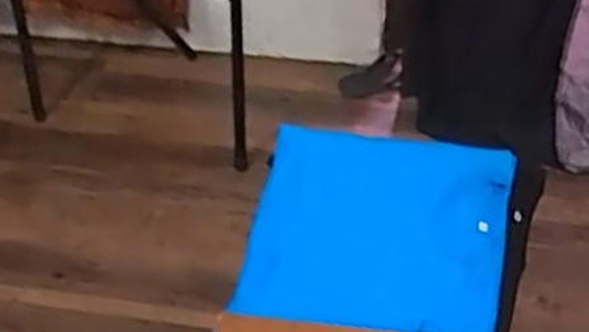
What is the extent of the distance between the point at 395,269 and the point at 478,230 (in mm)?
122

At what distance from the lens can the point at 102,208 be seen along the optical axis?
2016 mm

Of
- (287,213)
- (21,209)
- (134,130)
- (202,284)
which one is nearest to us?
(287,213)

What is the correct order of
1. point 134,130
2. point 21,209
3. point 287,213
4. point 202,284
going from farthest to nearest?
point 134,130 → point 21,209 → point 202,284 → point 287,213

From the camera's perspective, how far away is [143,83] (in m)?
2.321

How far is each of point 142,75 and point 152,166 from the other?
1.129ft

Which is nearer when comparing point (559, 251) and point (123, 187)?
point (559, 251)

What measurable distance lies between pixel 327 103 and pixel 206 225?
1.731ft

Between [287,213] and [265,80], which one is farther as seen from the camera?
[265,80]

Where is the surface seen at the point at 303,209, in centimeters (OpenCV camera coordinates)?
(1.2, 6.3, 127.5)

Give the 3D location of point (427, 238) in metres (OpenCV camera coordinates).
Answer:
(0.179, 0.098, 1.180)

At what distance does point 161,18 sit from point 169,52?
209mm

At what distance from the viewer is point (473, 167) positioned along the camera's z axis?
124.0 centimetres

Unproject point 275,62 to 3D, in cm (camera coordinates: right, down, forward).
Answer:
(-4.9, -27.0, 230.7)

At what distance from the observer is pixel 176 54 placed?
2.343 meters

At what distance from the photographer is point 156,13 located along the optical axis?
6.963ft

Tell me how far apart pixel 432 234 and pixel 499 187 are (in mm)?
121

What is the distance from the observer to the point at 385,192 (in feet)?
4.064

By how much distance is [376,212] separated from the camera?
123.1 centimetres

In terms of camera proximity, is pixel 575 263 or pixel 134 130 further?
pixel 134 130

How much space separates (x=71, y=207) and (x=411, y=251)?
1.073 meters

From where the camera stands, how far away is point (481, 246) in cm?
115.9

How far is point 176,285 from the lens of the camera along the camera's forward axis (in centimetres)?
181.3
